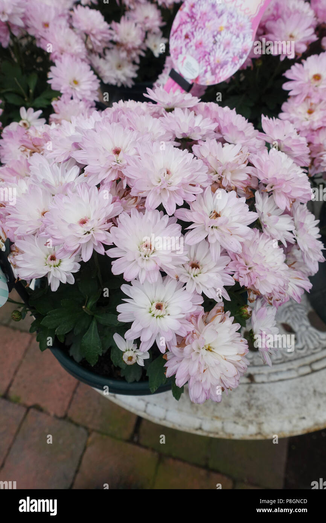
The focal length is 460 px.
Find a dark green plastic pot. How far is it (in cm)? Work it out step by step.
Pixel: (103, 379)
Edges: (49, 349), (167, 390)
Apparent span = sqrt((167 - 49)**2 + (390 - 349)**2) = 125 px
Actual span ~ 13.1 cm
Distance = focal length * actual span / apparent span = 460 * 13.1 / 125 = 48.2 cm
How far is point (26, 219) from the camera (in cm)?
37.9
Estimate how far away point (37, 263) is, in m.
0.382
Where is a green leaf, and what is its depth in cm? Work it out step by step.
Pixel: (91, 343)
Edges: (91, 364), (93, 318)
Apparent span = sqrt((93 - 91)**2 + (364 - 318)**2) = 46 px
Actual span ~ 4.3 cm
Distance = focal length * actual span / apparent span = 460 * 4.3 / 46 = 43.0 cm
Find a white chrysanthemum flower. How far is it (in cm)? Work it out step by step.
Pixel: (209, 357)
Edges: (190, 399), (228, 312)
Apparent span = sqrt((228 - 190)**2 + (399 - 312)**2) = 95 px
Actual span ~ 7.6 cm
Distance = focal length * actual span / apparent span = 460 * 7.6 / 95 = 36.8 cm
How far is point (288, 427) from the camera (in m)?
0.542
